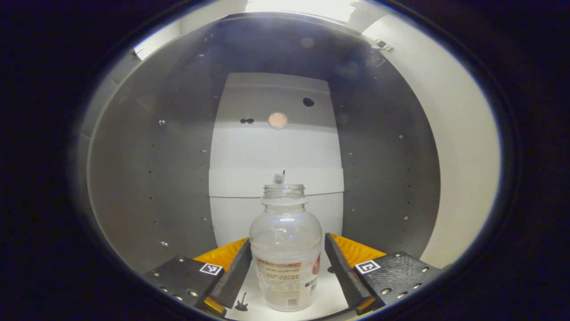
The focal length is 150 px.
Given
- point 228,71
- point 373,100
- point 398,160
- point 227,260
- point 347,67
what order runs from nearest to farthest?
point 227,260
point 398,160
point 373,100
point 347,67
point 228,71

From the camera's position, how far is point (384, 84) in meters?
0.193

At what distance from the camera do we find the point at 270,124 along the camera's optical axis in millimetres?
396

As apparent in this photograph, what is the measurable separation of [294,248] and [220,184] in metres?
0.302

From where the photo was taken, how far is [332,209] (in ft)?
1.223

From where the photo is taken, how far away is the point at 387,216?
0.652ft

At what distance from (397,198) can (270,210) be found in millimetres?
224

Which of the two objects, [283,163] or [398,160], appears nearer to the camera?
[398,160]

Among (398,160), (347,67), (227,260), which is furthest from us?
(347,67)

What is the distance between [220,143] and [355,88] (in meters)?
0.400

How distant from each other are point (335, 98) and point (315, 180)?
0.308 metres

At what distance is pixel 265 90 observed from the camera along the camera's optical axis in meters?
0.406

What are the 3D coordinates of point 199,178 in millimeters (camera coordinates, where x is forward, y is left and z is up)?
(269, 183, -39)

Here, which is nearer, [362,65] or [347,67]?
[362,65]

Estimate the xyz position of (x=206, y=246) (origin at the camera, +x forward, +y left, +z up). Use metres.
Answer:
(0.235, 0.176, -0.218)

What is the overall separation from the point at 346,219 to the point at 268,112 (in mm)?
417

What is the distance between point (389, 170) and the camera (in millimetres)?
213

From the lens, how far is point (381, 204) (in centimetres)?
22.3

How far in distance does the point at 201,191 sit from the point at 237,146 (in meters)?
0.165

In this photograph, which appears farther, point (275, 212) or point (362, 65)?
point (362, 65)

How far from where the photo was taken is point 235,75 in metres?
0.390

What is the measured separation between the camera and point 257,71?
15.77 inches

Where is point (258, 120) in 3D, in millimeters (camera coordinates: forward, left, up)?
(394, 75, 138)
